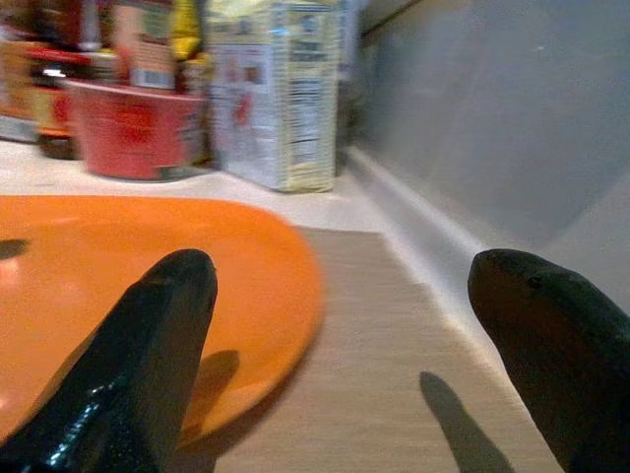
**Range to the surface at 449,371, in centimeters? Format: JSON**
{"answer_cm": 16.7}

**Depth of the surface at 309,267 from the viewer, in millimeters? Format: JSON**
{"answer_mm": 208}

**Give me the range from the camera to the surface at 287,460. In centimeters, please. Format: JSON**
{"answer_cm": 11.8}

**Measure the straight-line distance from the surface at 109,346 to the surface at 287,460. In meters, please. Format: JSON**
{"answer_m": 0.079}

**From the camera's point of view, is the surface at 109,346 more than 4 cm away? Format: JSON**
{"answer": true}

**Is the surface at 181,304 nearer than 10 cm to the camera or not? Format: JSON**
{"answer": true}

